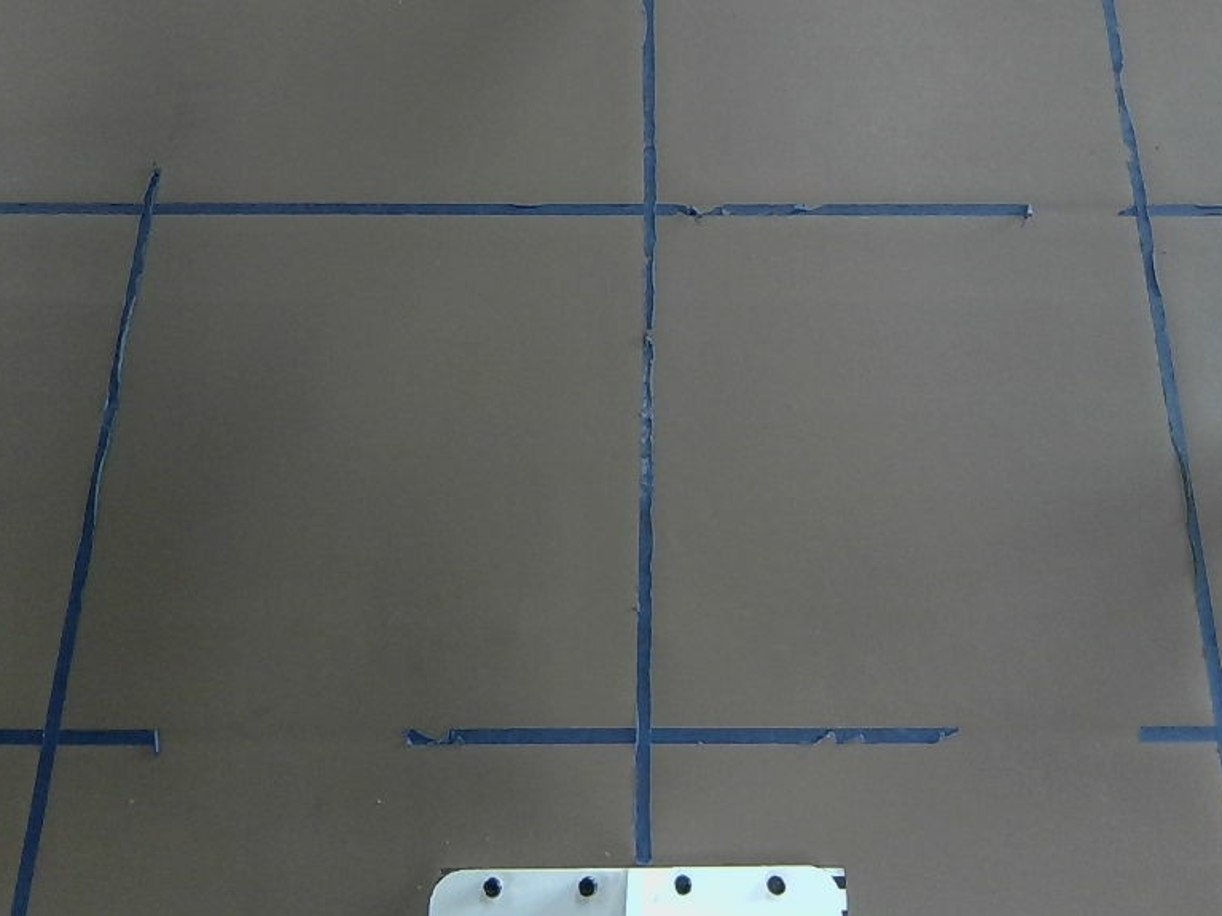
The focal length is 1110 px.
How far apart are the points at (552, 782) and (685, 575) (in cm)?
16.4
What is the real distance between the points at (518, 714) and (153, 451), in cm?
33.4
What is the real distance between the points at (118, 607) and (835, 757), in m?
0.510
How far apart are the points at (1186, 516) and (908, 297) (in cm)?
25.7
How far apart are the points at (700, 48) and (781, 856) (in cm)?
62.9
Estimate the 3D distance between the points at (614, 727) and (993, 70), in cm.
61.1
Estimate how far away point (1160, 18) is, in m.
0.971
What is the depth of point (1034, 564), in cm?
79.8
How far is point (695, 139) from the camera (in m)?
0.924
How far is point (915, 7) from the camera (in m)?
0.972
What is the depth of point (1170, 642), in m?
0.784
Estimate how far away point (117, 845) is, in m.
0.730
